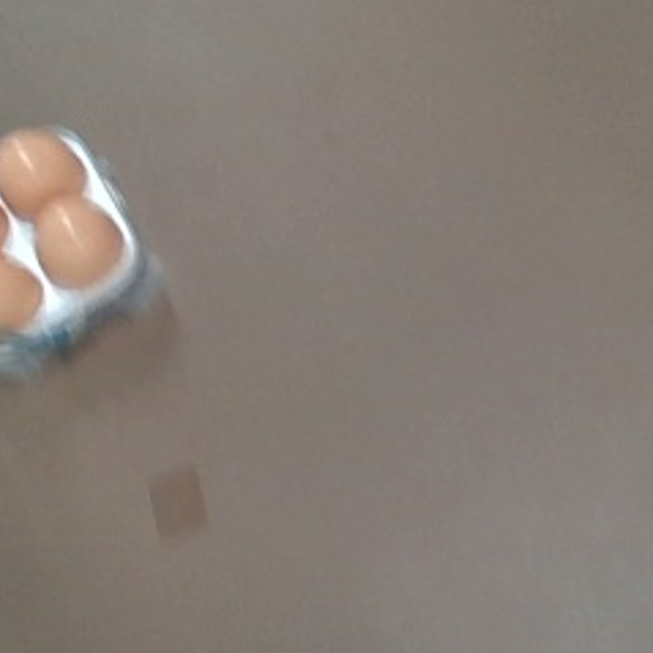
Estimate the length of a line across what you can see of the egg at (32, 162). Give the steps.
Real size ≈ 3.6 cm
Edges: (16, 131), (52, 199)
Size in pixels = sqrt((52 - 16)^2 + (199 - 131)^2) = 77 px
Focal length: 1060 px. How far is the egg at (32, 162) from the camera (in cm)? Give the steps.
Depth = focal length * real size / size in pixels = 1060 * 3.6 / 77 = 49.6 cm
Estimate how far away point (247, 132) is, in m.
0.552
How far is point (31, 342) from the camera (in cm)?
49.6
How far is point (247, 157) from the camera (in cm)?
54.5
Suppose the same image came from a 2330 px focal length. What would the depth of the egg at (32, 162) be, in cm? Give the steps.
Depth = focal length * real size / size in pixels = 2330 * 3.6 / 77 = 108.9 cm
